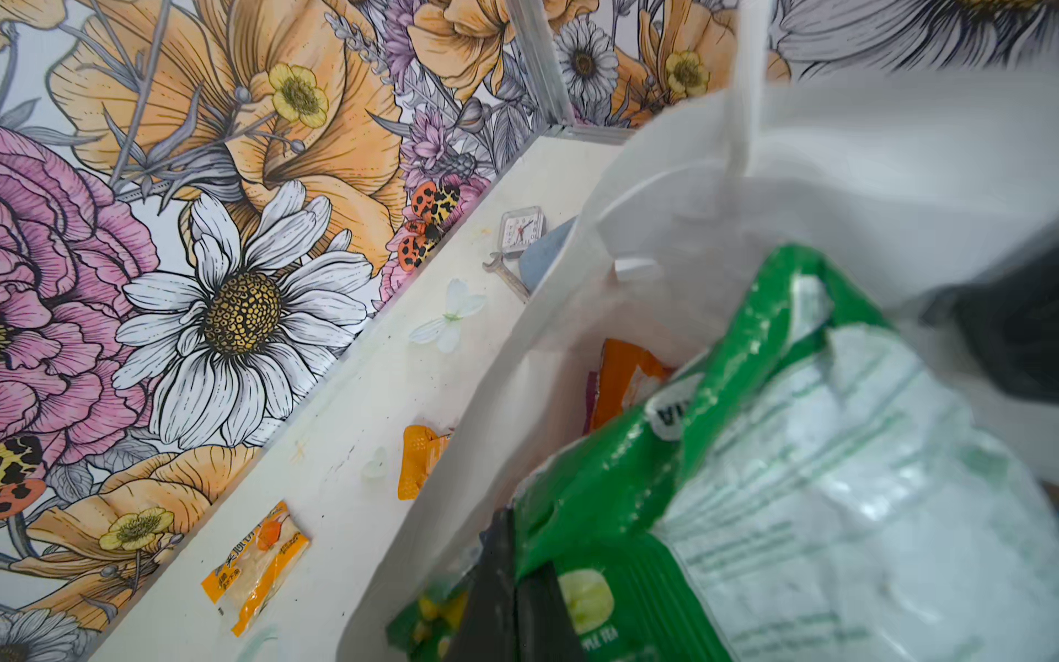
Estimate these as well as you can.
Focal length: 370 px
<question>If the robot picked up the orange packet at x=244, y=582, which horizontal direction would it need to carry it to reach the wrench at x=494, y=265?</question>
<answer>right</answer>
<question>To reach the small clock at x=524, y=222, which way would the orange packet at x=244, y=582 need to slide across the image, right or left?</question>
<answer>right</answer>
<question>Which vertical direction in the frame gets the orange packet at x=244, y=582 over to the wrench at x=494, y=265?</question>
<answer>up</answer>
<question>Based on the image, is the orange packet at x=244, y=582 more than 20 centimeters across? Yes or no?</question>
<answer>no</answer>
